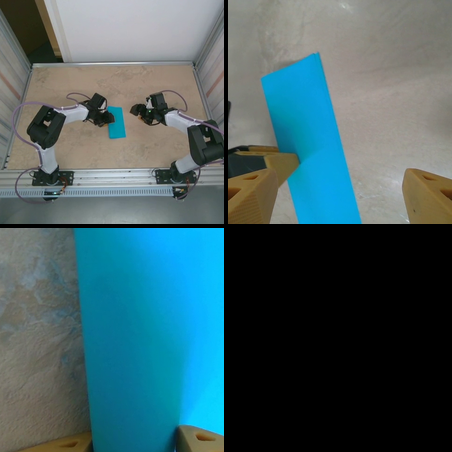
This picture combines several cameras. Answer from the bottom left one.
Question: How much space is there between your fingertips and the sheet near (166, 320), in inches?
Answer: roughly 1.8 in

